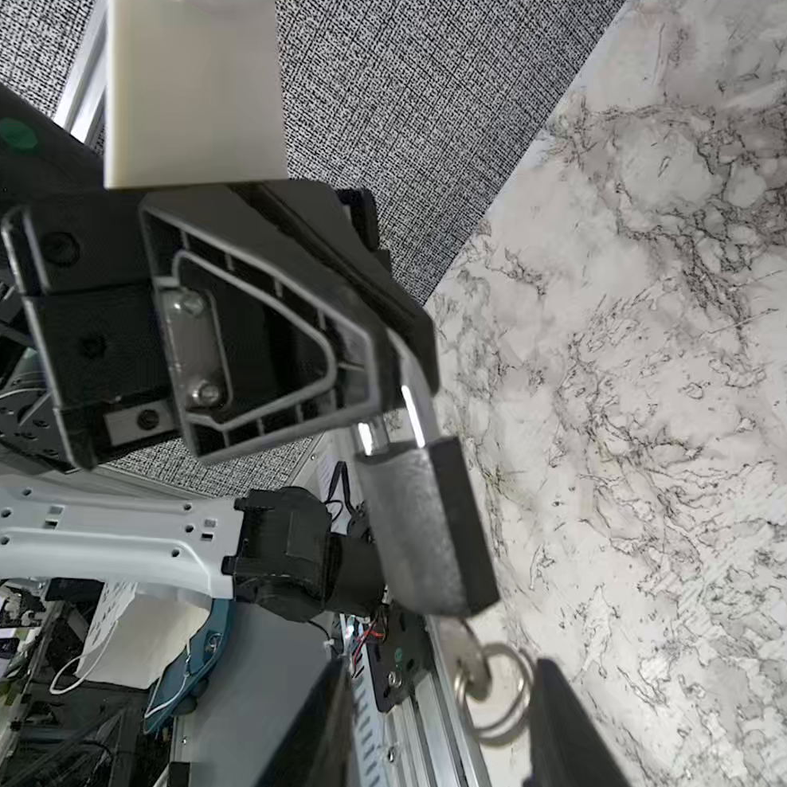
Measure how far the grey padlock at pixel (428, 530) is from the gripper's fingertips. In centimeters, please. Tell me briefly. About 2.7 centimeters.
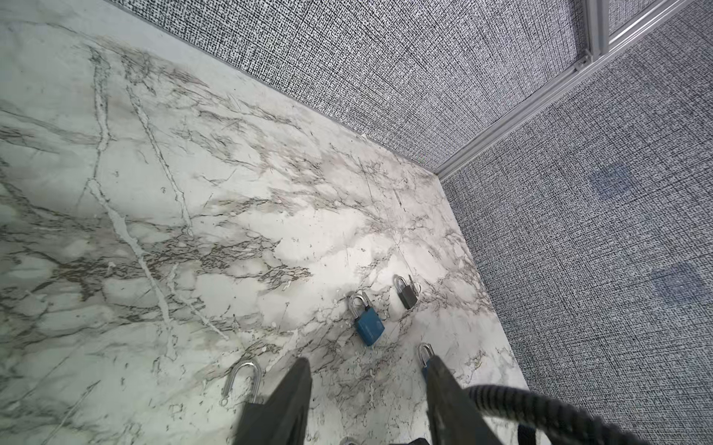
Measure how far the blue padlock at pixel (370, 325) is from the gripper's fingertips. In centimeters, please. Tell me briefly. About 24.4 centimeters.
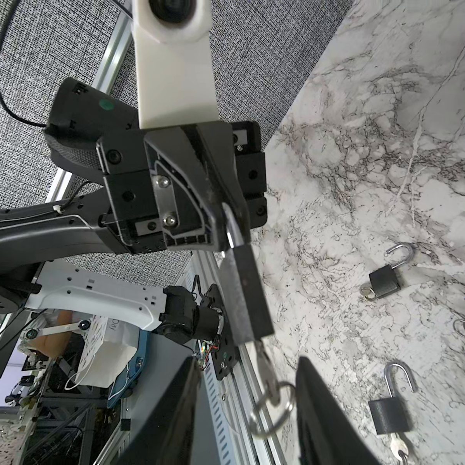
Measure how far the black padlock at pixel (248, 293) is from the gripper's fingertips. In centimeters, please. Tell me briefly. About 3.1 centimeters.
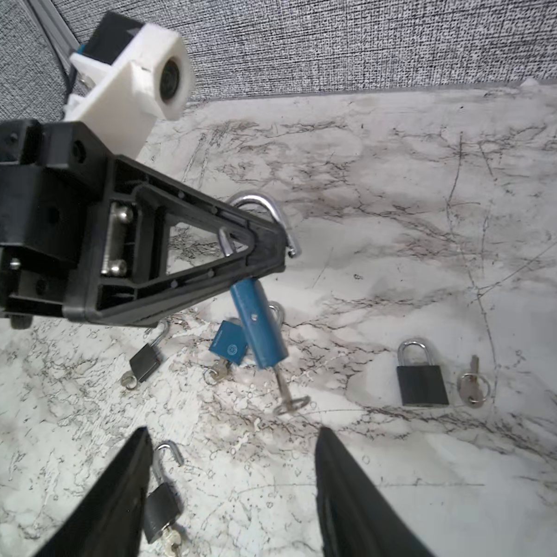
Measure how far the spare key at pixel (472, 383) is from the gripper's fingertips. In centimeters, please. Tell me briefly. About 23.7 centimeters.
